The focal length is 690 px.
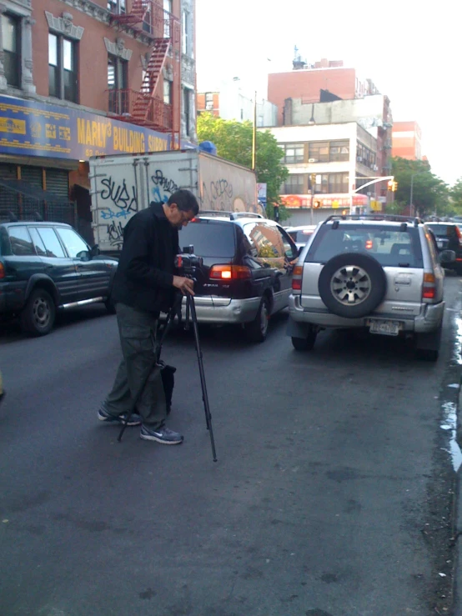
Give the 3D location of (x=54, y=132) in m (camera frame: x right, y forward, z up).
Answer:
(-4.82, 18.84, 4.81)

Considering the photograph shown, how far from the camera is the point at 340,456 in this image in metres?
5.43

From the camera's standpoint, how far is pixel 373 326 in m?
8.38

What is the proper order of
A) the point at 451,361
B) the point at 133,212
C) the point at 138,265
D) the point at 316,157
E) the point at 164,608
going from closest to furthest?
the point at 164,608 < the point at 138,265 < the point at 451,361 < the point at 133,212 < the point at 316,157

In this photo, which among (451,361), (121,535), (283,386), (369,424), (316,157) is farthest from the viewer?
(316,157)

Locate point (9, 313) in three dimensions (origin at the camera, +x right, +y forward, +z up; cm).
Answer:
(-331, 1030, -9)

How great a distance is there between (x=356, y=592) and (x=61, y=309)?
860 cm

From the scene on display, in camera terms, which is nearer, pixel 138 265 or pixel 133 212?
pixel 138 265

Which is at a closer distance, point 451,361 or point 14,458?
point 14,458

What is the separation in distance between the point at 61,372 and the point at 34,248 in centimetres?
348

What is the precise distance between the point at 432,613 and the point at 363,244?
598cm

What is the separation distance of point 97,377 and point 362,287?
3.25 metres

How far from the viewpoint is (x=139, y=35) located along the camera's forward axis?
81.7 ft

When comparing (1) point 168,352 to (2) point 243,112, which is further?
(2) point 243,112

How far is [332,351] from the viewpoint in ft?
31.0

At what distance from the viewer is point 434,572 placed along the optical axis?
366cm

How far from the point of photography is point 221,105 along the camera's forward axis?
75.9 m

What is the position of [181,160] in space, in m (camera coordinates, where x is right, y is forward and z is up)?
(-1.02, 14.23, 3.05)

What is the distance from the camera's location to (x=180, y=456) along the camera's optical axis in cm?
534

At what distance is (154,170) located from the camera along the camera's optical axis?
1444 cm

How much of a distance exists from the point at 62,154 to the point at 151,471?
619 inches

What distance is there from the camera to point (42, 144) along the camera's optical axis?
60.2 feet

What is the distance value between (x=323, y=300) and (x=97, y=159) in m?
8.11
